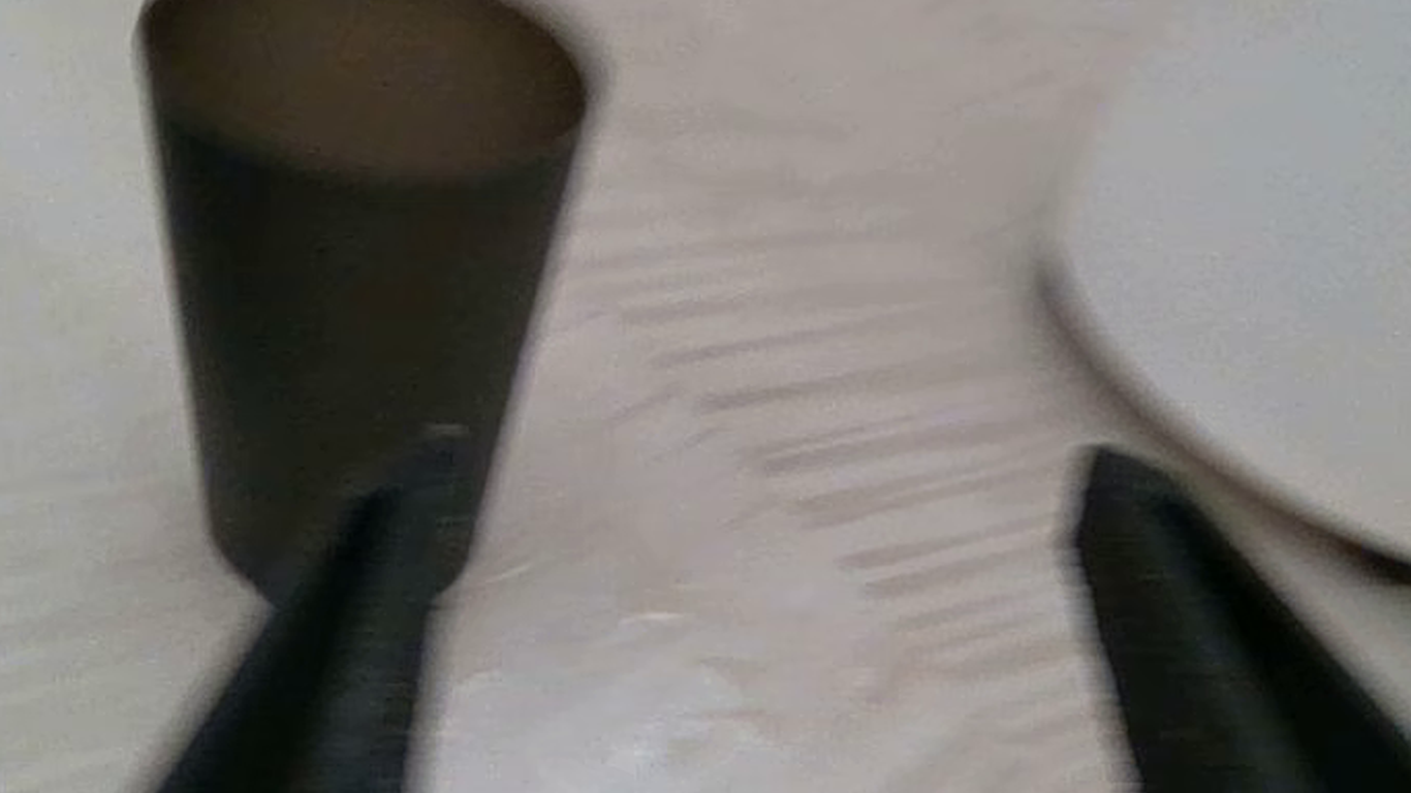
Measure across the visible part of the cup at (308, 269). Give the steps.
Actual size ≈ 6.7 cm
Edges: (173, 289), (551, 234)
Apparent size = √((551 - 173)² + (289 - 234)²) = 382 px
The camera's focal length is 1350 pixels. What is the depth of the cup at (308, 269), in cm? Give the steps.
Distance = focal length · actual size / apparent size = 1350 · 6.7 / 382 = 23.7 cm
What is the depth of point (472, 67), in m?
0.254
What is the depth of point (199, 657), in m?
0.269
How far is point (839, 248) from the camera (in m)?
0.424
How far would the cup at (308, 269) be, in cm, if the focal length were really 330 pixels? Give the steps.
Distance = focal length · actual size / apparent size = 330 · 6.7 / 382 = 5.8 cm
